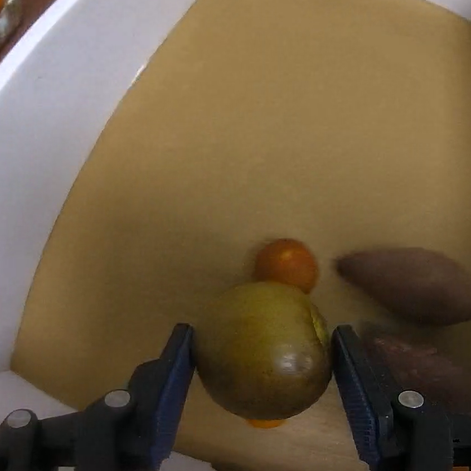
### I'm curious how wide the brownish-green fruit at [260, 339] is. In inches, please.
My estimate is 1.6 inches.

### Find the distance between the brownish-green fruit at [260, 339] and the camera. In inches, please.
3.7 inches, roughly.

